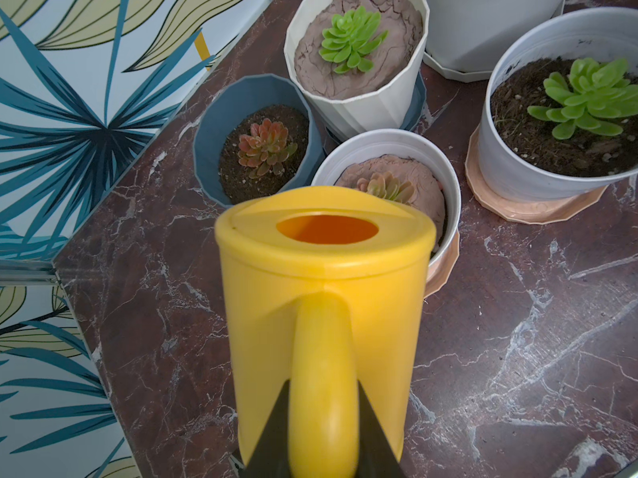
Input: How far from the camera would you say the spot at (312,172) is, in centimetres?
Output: It's roughly 27.0 cm from the lens.
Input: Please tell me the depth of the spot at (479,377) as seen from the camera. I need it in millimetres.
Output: 294 mm.
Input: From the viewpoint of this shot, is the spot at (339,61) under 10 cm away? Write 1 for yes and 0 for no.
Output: 0
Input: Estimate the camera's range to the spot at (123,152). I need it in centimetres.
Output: 49.7 cm or so.
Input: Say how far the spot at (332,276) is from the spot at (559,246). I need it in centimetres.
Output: I'd say 33.0 cm.
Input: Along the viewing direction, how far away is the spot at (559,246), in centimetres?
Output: Estimated at 28.9 cm.
